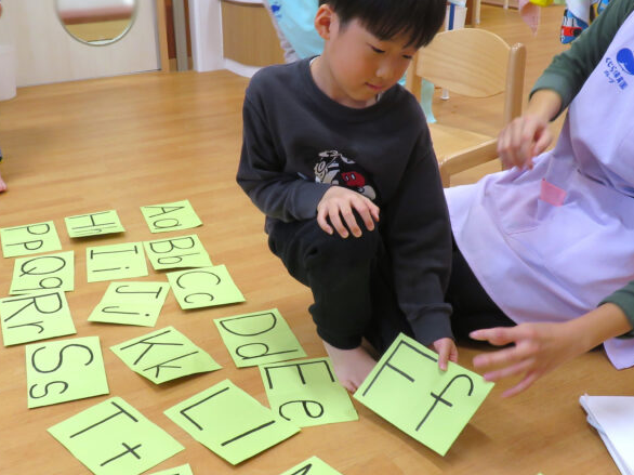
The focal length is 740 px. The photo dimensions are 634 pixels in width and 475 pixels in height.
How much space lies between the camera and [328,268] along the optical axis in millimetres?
1029

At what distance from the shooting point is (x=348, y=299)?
1060mm

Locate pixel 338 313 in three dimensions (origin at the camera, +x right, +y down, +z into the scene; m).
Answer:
(0.03, 0.11, 1.08)

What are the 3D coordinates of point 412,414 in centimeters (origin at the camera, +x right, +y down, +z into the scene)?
(13, 24, 99)

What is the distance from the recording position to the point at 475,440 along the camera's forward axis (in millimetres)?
1012

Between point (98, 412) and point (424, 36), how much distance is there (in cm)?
67

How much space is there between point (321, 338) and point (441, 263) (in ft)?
0.75

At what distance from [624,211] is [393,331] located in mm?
377

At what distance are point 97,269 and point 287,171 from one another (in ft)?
1.84

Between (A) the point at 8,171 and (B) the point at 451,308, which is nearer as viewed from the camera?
(B) the point at 451,308

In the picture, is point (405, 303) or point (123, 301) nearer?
point (405, 303)

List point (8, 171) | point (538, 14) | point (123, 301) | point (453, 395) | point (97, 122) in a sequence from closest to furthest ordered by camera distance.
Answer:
point (538, 14), point (453, 395), point (123, 301), point (8, 171), point (97, 122)

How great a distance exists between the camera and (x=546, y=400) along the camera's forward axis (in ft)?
3.59

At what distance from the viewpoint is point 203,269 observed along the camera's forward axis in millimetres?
1436

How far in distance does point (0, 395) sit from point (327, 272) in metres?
0.52

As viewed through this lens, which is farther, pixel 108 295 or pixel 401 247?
pixel 108 295

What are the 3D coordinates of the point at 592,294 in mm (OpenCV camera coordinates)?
(396, 83, 1084)

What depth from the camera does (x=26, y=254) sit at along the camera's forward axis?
1.50 m

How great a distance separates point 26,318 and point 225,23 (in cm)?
193

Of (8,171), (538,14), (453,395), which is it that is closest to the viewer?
(538,14)

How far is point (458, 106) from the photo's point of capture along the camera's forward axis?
255 cm

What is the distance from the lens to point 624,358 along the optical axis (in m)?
1.17

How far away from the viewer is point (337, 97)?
101 cm
